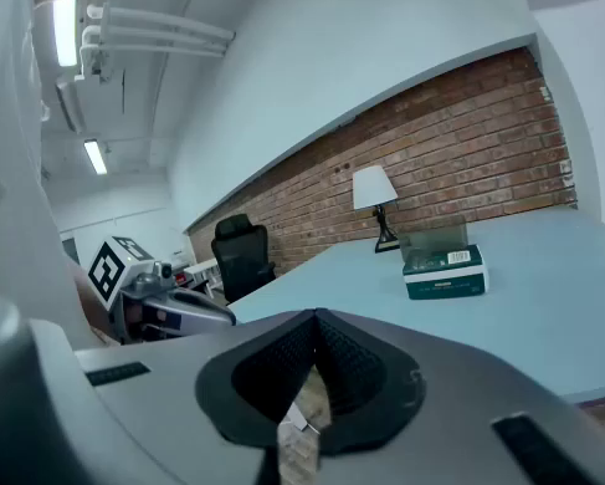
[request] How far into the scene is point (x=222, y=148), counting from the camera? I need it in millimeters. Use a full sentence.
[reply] The distance from the camera to point (x=222, y=148) is 1686 mm.
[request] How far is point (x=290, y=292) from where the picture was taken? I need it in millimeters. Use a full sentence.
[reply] Seen from the camera, point (x=290, y=292) lies at a depth of 637 mm.
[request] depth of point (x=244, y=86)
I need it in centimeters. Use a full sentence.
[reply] Point (x=244, y=86) is at a depth of 122.2 cm.
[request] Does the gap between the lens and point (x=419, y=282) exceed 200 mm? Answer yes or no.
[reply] Yes.
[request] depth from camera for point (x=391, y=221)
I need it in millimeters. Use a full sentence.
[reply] The camera sees point (x=391, y=221) at a depth of 912 mm.
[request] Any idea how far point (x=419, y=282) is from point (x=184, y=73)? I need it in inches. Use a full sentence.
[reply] Taking depth into account, point (x=419, y=282) and point (x=184, y=73) are 123.4 in apart.
